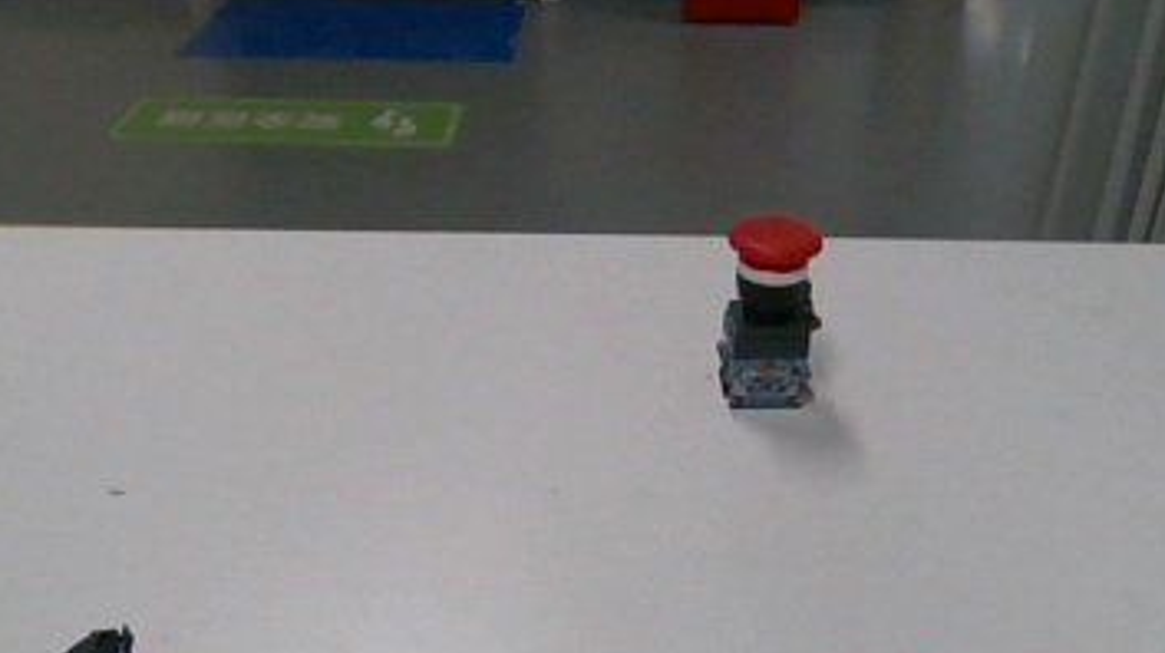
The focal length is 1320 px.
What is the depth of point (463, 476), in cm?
51.5
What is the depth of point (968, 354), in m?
0.596
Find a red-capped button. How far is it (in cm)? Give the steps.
Location: (770, 242)
Edge pixels: (731, 244), (823, 244)
Apparent size = 823 - 731 = 92 px
Physical size ≈ 3.7 cm
Distance = focal length * physical size / apparent size = 1320 * 3.7 / 92 = 53.1 cm
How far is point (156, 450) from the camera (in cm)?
53.0
